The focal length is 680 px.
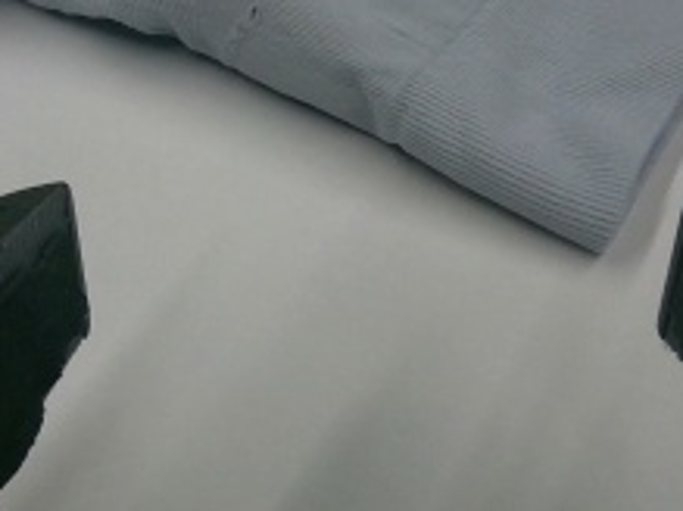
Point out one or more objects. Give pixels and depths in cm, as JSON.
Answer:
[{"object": "garment", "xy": [416, 1], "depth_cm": 17.8}]

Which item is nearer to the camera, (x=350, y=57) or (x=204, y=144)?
(x=350, y=57)

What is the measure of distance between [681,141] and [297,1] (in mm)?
107

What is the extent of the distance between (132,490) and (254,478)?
0.95 inches

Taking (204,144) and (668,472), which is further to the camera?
(204,144)

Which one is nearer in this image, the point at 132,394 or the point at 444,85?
the point at 132,394

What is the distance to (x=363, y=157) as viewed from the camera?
0.608 feet

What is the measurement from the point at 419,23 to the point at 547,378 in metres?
0.095

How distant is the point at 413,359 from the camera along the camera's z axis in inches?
5.69

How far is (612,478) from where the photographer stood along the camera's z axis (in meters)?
0.125

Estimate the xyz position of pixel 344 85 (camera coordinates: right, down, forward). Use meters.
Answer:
(0.001, -0.044, 0.174)

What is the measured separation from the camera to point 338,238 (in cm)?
16.8

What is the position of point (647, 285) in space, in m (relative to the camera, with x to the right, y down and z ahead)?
(0.067, 0.006, 0.150)

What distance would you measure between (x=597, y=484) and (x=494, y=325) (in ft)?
0.124

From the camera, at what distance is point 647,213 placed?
0.534 ft

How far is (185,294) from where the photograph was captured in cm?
16.1

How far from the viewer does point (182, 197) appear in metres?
0.183

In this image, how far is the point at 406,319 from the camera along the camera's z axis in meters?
0.151
